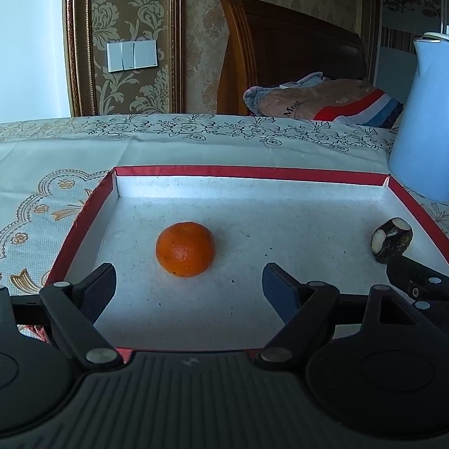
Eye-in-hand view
Along the image's vertical axis, the wooden headboard near (x=275, y=45) is displaced from the red-rimmed white tray near (x=311, y=221) in this direction: up.
In this photo, the way the orange near (x=185, y=247) must go, left or right, to reach the red-rimmed white tray near (x=311, y=221) is right.
Looking at the image, the wooden headboard near (x=275, y=45) is positioned relative to the orange near (x=185, y=247) in this vertical direction: up.
